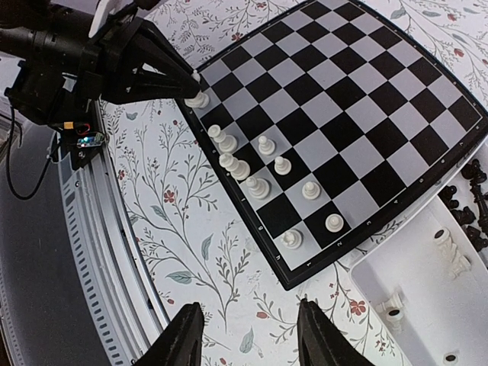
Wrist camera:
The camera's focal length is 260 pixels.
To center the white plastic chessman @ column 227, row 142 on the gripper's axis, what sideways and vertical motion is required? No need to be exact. Left by 2 cm / up by 1 cm
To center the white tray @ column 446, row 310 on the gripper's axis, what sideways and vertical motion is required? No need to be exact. Right by 19 cm / down by 9 cm
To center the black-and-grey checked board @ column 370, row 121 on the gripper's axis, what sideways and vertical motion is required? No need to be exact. Right by 12 cm / up by 4 cm
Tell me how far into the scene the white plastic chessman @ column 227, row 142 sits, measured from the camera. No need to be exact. 26 cm
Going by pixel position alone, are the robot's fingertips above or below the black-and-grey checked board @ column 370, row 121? Below
